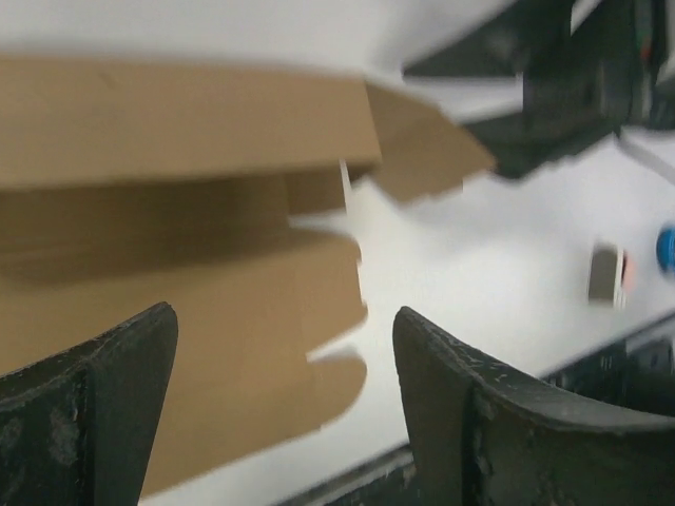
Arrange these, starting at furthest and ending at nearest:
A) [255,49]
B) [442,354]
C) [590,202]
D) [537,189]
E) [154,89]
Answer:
[590,202], [537,189], [255,49], [154,89], [442,354]

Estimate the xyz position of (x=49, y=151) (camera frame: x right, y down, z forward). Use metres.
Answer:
(-0.093, -0.033, 0.139)

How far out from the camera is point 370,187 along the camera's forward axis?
334 millimetres

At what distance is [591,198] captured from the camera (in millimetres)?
489

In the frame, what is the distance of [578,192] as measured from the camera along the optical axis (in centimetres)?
47.7

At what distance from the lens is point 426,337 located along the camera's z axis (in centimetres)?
11.1

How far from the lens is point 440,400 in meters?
0.098

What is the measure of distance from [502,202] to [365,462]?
0.246 m

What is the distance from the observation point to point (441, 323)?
0.372 m

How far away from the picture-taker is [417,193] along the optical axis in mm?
331

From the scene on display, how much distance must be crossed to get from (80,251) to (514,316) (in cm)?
35.6

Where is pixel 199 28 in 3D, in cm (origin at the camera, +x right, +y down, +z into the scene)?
(-8.2, -13.3, 26.4)

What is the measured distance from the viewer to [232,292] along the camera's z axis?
0.899 feet

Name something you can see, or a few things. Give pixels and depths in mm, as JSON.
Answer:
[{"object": "box", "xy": [130, 211], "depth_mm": 241}]

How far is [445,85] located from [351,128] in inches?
8.04

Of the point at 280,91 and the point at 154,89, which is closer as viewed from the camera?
the point at 154,89

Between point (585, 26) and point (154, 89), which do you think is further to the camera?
point (585, 26)

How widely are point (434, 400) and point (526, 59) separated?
246mm
